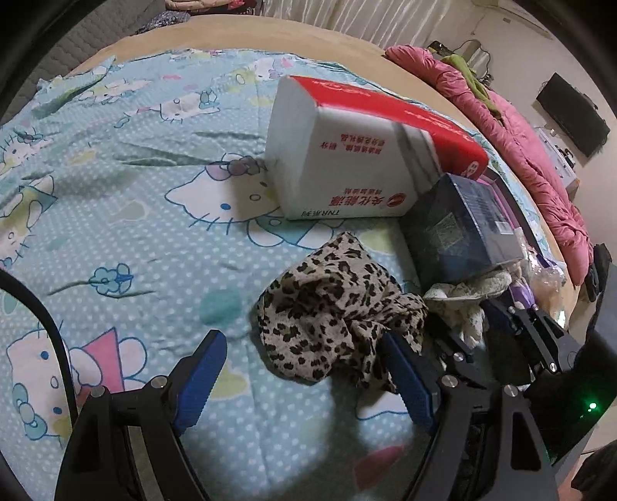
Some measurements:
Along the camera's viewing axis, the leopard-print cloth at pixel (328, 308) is 10.6 cm out.
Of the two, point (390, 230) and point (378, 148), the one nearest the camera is point (378, 148).
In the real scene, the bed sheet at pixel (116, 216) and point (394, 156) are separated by 18.1 cm, point to point.
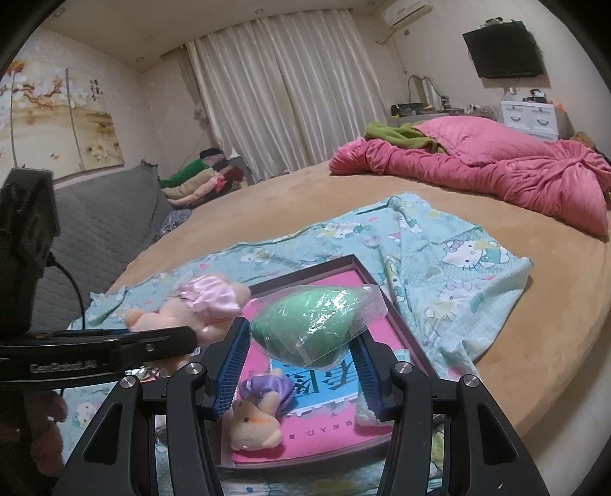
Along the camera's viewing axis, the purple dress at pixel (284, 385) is 21.5 cm out.
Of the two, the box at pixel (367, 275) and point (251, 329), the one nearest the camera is point (251, 329).
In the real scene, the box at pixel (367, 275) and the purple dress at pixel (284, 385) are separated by 20.4 cm, point to point.
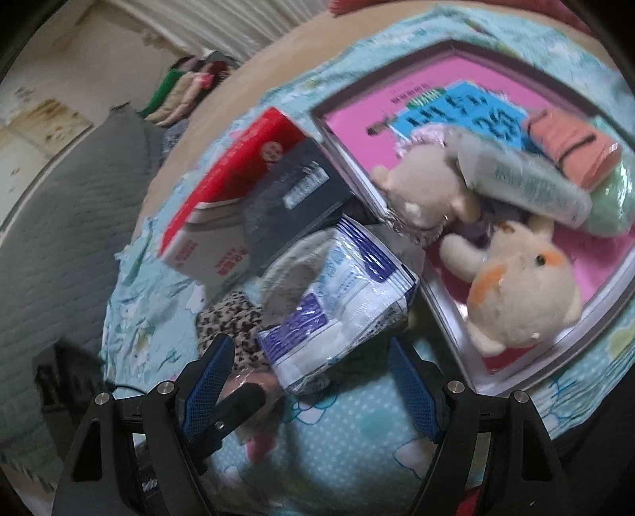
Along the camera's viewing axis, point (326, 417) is 13.7 cm out.
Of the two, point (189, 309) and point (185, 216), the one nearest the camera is point (185, 216).
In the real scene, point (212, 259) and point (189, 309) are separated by 11.2 cm, point to point.
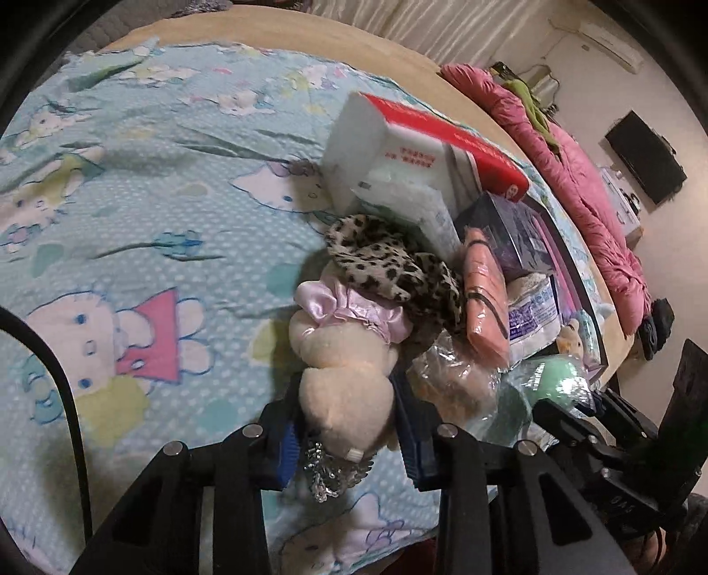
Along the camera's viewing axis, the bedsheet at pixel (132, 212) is 11.9 cm out.
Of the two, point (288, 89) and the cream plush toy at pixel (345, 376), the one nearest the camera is the cream plush toy at pixel (345, 376).
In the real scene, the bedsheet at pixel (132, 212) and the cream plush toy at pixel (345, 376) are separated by 15.9 cm, point to point.
